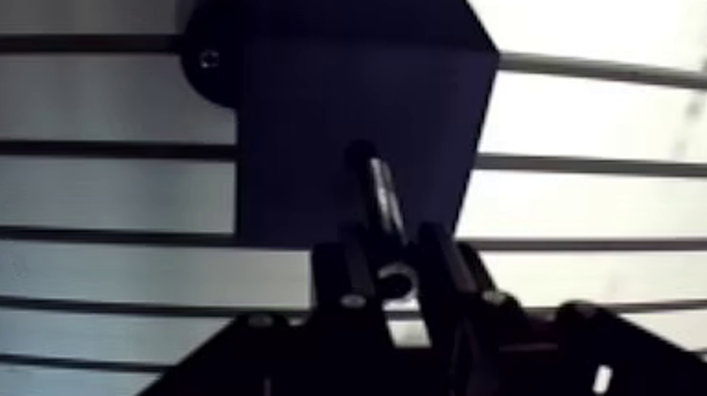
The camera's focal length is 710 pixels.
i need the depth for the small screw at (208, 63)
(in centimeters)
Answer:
25.1
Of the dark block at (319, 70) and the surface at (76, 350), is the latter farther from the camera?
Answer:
Yes.
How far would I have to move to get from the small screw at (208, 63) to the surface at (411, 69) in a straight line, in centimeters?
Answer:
8.8
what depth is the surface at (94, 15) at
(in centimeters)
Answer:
24.5
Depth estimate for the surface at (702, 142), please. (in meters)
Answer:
0.318
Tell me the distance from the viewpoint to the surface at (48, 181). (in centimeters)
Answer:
29.0
